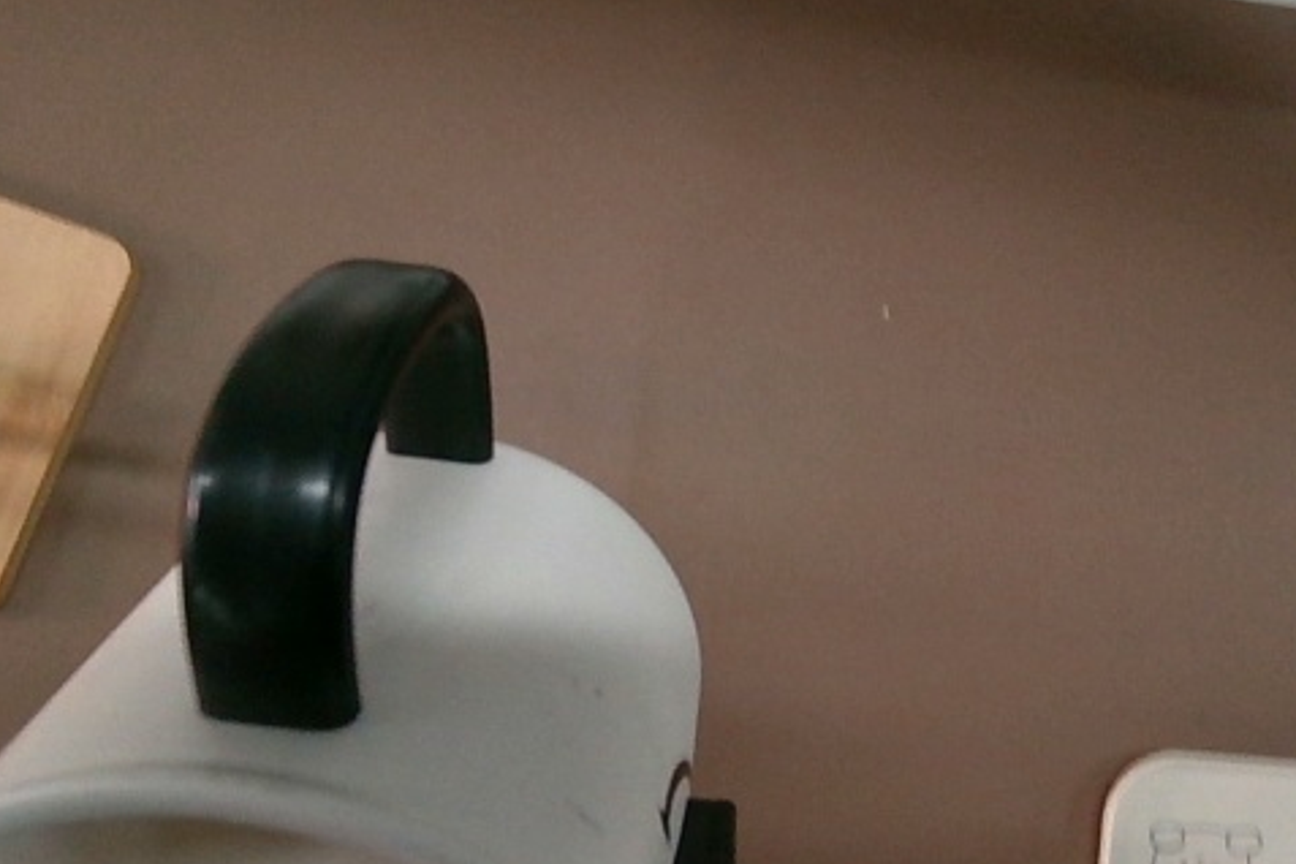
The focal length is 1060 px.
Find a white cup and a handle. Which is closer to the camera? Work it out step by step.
White cup: pixel (148, 859), depth ≈ 15.1 cm
Handle: pixel (373, 346), depth ≈ 10.5 cm
Compare the depths: 10.5 < 15.1
Answer: handle
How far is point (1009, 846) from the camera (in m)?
0.49
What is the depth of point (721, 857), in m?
0.14
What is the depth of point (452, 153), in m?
0.46
